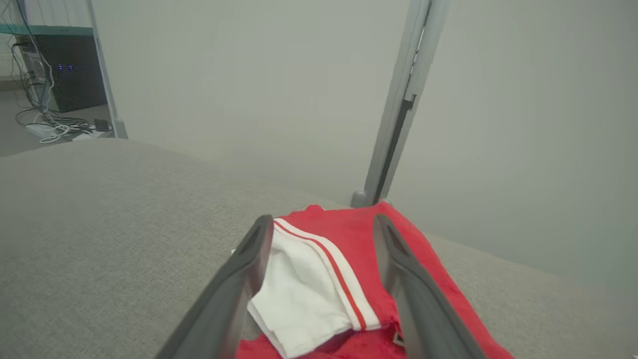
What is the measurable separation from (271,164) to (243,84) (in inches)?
9.26

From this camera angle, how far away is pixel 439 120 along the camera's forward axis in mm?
540

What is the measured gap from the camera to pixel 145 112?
0.860m

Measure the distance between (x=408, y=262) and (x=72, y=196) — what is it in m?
0.388

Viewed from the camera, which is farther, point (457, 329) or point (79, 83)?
point (79, 83)

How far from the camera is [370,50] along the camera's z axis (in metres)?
0.528

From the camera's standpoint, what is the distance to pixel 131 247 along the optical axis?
230 millimetres

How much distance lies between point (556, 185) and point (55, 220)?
0.817m

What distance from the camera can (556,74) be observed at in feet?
1.400

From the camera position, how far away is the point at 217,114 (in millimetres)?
750

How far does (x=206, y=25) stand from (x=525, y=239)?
962 mm

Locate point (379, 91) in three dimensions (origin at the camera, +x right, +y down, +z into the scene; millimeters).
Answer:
(137, -245, 560)

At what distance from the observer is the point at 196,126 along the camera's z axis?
0.804 m

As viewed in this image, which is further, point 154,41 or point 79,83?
point 79,83

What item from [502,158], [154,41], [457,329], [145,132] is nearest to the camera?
[457,329]

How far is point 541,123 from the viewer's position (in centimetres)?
46.7

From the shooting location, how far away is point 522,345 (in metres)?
0.203

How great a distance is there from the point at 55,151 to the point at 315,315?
53.1 cm

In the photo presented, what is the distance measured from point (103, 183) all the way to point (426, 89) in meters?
0.594

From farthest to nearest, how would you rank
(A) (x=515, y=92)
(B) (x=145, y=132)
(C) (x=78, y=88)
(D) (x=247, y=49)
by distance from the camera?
1. (C) (x=78, y=88)
2. (B) (x=145, y=132)
3. (D) (x=247, y=49)
4. (A) (x=515, y=92)

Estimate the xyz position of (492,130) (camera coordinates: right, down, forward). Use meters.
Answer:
(0.363, -0.144, 0.507)

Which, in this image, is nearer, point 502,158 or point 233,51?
point 502,158

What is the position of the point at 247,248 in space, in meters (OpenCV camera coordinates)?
(-0.026, 0.018, 0.089)
